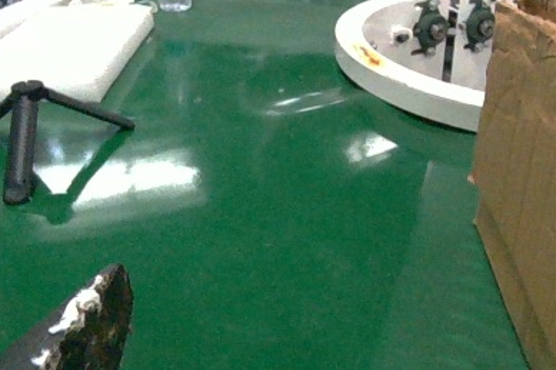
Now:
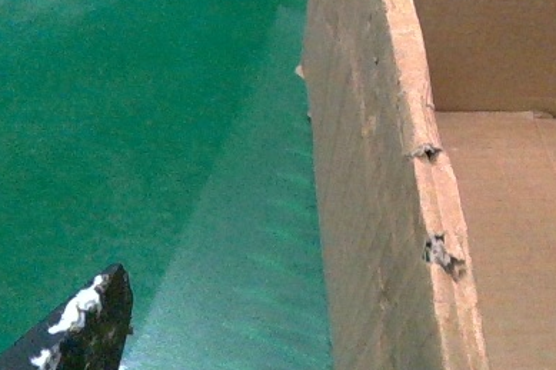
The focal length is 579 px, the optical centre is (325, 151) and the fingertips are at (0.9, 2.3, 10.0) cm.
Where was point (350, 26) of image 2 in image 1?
[535, 96]
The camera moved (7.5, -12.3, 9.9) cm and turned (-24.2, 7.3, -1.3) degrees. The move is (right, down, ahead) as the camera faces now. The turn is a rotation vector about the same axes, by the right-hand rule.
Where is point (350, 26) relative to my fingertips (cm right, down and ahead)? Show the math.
In image 1: (535, 96)
Lens distortion: small
Without the rotation = (535, 96) rotated by (24.2, -7.3, 1.3) degrees = (481, -165)
Disparity in y = -165 - 26 = -191 px
Pixels from centre = -165 - 151 = -316 px
Depth = (focal length × move down - pixels from centre × move ahead) / disparity = (579 × (-12.3) - (-316) × 9.9) / (-191) = (-7121.7 - (-3128.4)) / (-191) = -3993.3 / (-191) = 20.9 cm
Right of the camera = (x - centre x) × depth / focal length = (350 - 325) × 20.9 / 579 = 0.9 cm
Down from the camera = (y - centre y) × depth / focal length = (26 - 151) × 20.9 / 579 = -4.5 cm
Offset = (right, down, depth) - fingertips = (0.9, -4.5, 20.9) - (0.9, 2.3, 10.0) = (0.0, -6.8, 10.9) cm
Is that point where the fingertips would close? no
